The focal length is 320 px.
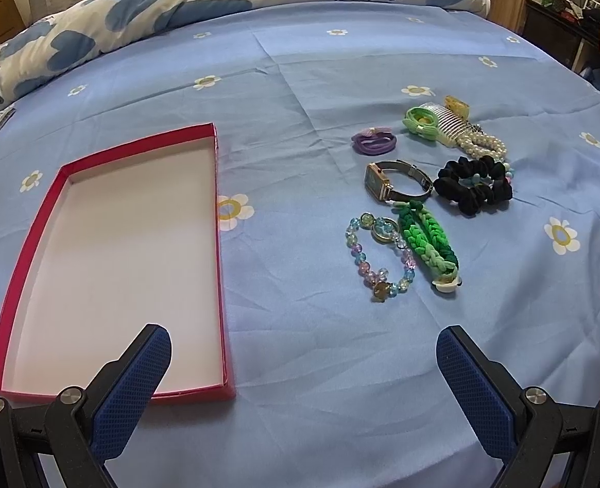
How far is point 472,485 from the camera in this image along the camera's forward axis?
0.419 feet

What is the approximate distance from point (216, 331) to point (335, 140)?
0.789 feet

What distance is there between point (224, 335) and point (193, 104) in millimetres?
359

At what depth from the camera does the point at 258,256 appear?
0.813 feet

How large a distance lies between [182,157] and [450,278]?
0.982ft

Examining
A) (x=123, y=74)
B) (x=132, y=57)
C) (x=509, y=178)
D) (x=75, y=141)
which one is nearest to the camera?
(x=509, y=178)

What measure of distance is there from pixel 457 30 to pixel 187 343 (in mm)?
968

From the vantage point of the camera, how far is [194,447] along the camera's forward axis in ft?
0.515

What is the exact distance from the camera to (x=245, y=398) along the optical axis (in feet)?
0.584

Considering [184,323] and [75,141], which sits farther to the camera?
[75,141]

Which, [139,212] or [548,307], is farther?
[139,212]

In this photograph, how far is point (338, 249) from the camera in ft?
0.816

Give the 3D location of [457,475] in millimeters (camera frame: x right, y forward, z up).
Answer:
(92, 134, -137)

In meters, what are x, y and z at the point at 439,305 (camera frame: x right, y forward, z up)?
(0.099, 0.210, -0.044)

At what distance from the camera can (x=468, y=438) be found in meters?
0.146

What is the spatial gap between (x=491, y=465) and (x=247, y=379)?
0.166m

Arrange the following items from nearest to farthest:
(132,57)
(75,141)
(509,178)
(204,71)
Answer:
(509,178)
(75,141)
(204,71)
(132,57)

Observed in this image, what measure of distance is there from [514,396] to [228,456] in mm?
158

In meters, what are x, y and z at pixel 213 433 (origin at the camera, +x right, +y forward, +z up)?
(-0.052, 0.163, -0.115)

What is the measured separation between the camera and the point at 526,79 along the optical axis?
1.601 feet

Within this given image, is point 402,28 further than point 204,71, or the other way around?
point 402,28

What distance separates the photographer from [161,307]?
8.69 inches

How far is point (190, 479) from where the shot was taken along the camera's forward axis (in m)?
0.143
